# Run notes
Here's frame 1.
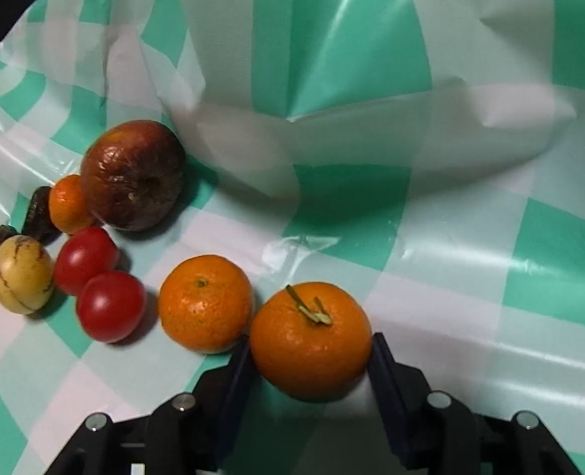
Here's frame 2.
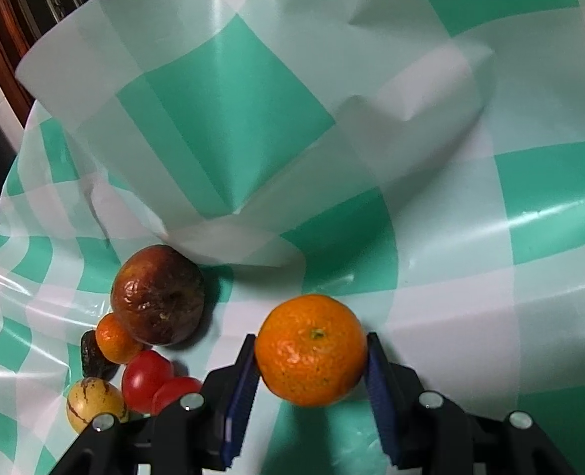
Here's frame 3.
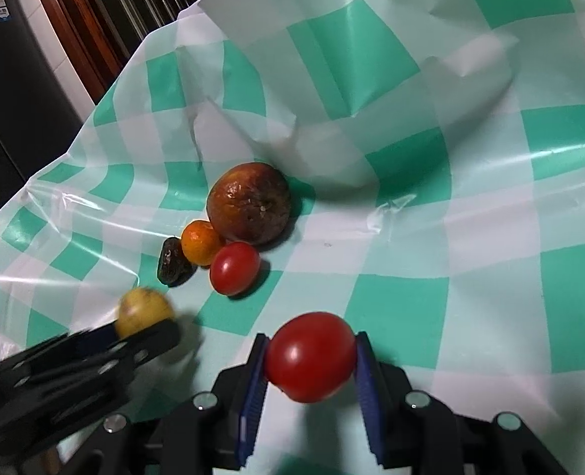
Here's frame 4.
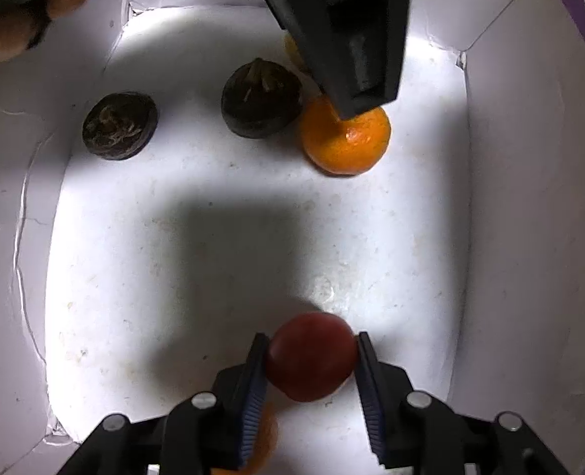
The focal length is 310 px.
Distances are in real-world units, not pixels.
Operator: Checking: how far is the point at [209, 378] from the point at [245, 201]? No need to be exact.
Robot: Somewhere around 8 cm.
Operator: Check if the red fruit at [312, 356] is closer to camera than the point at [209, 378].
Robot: Yes
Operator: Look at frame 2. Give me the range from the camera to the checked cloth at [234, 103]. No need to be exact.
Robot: It's roughly 9 cm from the lens.
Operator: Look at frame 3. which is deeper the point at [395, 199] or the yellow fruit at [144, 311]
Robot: The point at [395, 199], I'd say.
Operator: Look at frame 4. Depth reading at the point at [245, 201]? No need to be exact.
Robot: About 14 cm from the camera.
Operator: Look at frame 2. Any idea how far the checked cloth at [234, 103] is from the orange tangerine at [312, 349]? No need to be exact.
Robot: I'd say 8 cm.
